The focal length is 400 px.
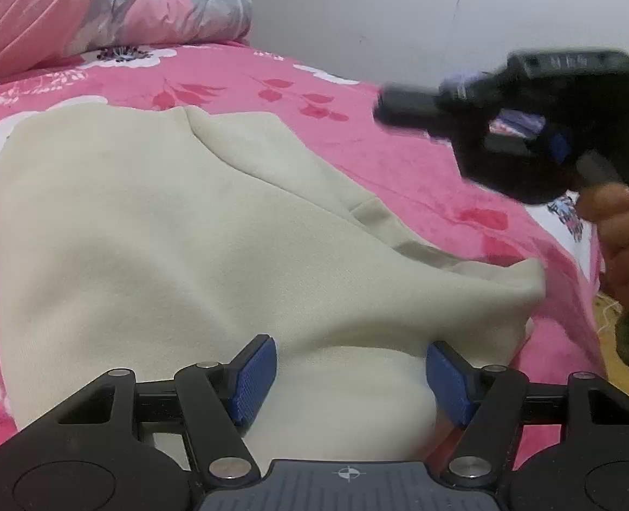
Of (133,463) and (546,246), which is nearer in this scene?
(133,463)

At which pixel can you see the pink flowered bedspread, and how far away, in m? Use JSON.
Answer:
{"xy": [403, 159], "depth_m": 0.449}

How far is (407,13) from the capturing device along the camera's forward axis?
4.099ft

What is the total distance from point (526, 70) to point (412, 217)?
193 millimetres

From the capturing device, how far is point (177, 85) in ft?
1.88

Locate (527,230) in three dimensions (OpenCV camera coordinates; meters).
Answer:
(0.205, -0.025, 0.349)

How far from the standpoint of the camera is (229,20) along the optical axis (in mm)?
905

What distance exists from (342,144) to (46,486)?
1.483 ft

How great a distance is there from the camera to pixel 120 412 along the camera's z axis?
7.5cm

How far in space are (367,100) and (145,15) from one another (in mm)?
542

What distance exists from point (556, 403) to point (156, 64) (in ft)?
2.63

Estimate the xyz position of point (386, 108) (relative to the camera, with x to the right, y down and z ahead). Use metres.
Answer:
(0.033, -0.069, 0.177)

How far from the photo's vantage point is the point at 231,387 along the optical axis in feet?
0.33

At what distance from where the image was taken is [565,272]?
0.30 m

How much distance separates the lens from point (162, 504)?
4.9 cm

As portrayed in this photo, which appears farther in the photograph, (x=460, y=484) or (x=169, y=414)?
(x=169, y=414)

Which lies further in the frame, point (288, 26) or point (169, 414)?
point (288, 26)

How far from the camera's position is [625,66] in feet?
0.46

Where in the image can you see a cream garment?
(160, 235)
